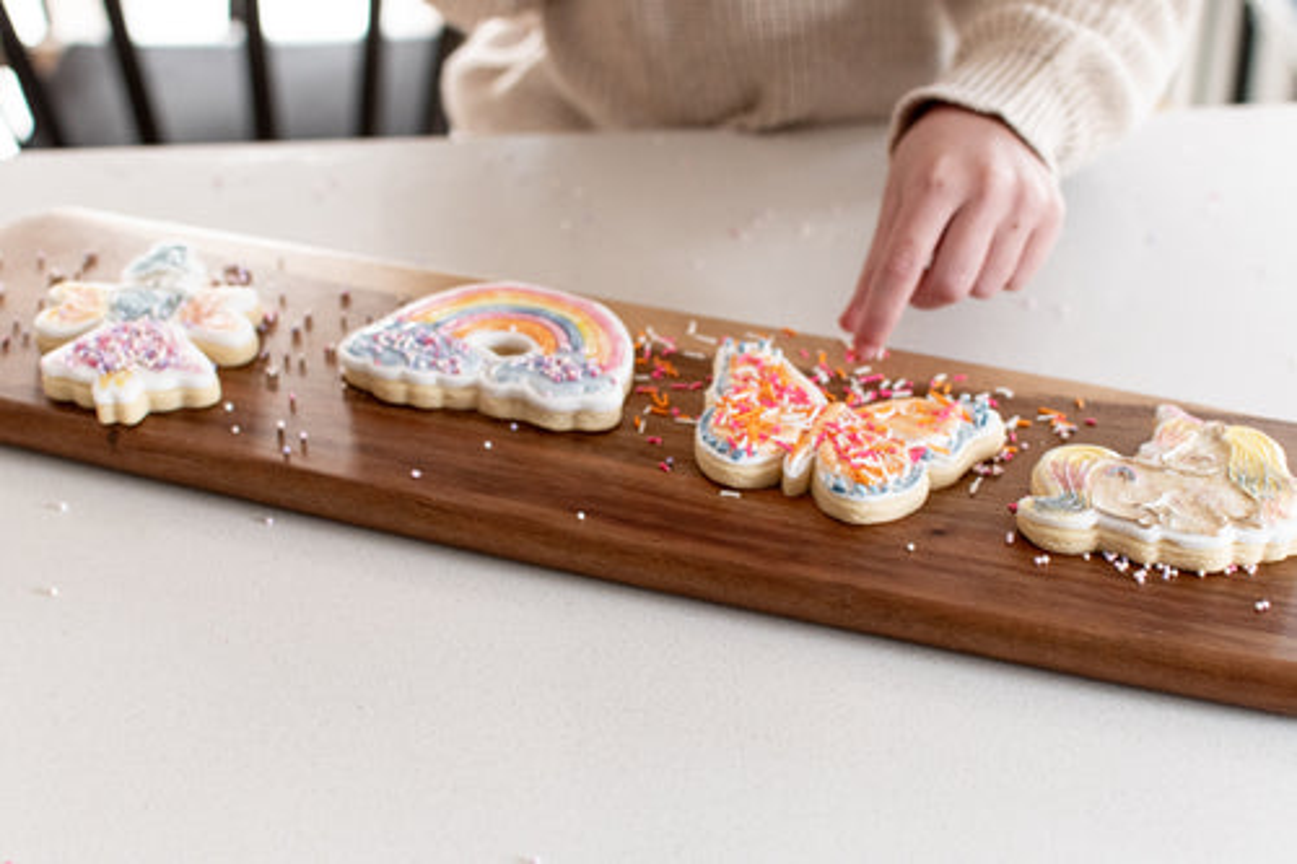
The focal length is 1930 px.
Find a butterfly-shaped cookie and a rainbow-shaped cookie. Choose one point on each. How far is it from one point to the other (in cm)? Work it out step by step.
Butterfly-shaped cookie: at (833, 439), depth: about 60.4 cm
Rainbow-shaped cookie: at (499, 356), depth: about 66.1 cm
Gap in the image plane: about 11.3 cm
Depth gap = 66.1 - 60.4 = 5.7 cm
Straight-line distance = sqrt(gap in the image plane^2 + depth gap^2) = sqrt(11.3^2 + 5.7^2) = 12.7 cm
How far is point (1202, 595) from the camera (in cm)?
56.9
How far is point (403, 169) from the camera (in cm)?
82.5
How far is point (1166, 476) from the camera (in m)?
0.59
